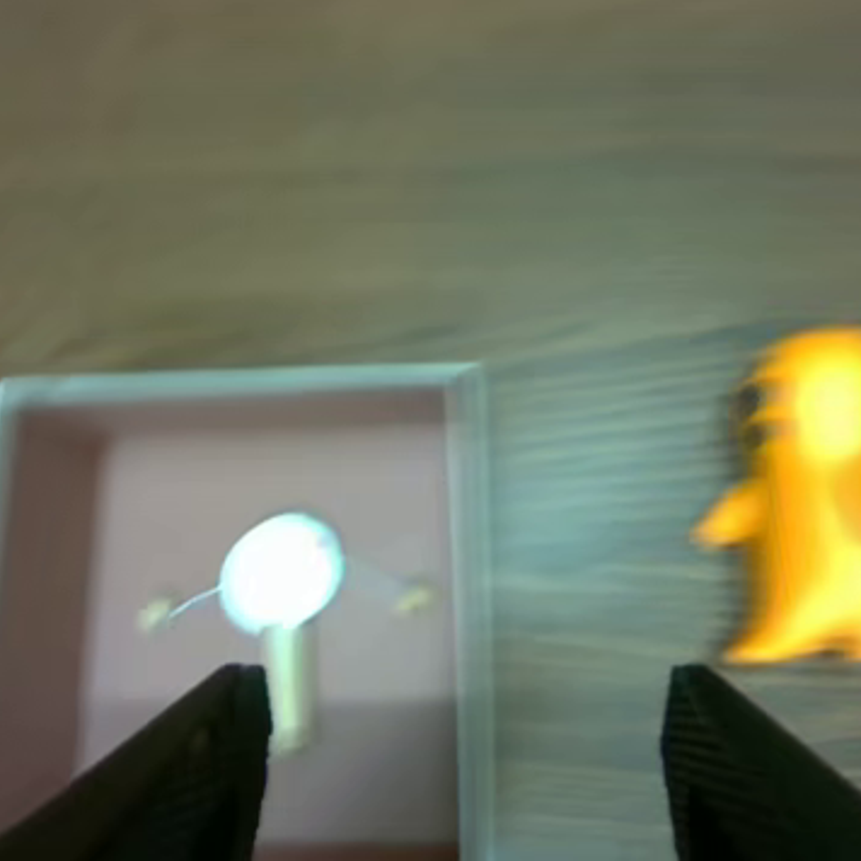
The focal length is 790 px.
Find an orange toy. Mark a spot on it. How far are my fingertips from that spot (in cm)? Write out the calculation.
Where the fingertips would meet: pixel (448, 710), depth ≈ 9.5 cm
Orange toy: pixel (825, 521), depth ≈ 30.3 cm
Ahead = object depth − fingertip depth = 30.3 − 9.5 = 20.8 cm
Right of the fingertips ≈ 14.6 cm
Down from the fingertips ≈ 0.3 cm
Total distance = √(ahead² + right² + down²) = √(20.8² + 14.6² + 0.3²) = 25.4 cm
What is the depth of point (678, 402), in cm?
37.8
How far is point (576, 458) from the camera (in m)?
0.376
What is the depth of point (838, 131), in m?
0.402
